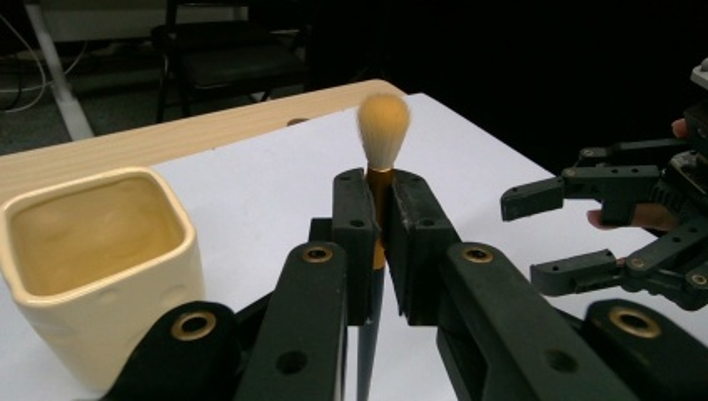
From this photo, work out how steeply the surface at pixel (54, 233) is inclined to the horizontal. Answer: 87 deg
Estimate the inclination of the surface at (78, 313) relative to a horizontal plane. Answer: 87 deg
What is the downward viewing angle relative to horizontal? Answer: 43 deg
